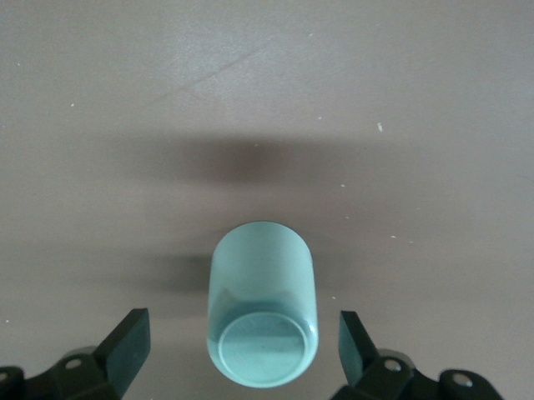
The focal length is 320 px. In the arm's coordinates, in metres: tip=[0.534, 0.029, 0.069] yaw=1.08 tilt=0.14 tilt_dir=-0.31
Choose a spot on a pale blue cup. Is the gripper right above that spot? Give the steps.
Pale blue cup: at (262, 306)
Going straight down, the gripper lands at: (247, 318)
Error right in the picture ≈ 0.008 m
Error up in the picture ≈ 0.013 m
Picture right, in the arm's axes = (cos(yaw), sin(yaw)) = (cos(1.08), sin(1.08)) = (0.471, 0.882)
Picture up, in the arm's axes = (-sin(yaw), cos(yaw)) = (-0.882, 0.471)
Move = error right × picture right + error up × picture up = 0.008 × (0.471, 0.882) + 0.013 × (-0.882, 0.471) = (-0.008, 0.013) m
Target = tip + move = (0.534, 0.029) + (-0.008, 0.013) = (0.526, 0.042) m
Length of the move = √((-0.008)² + 0.013²) = 0.015 m
Lined up (within 0.02 m)? 0.015 < 0.02, so yes
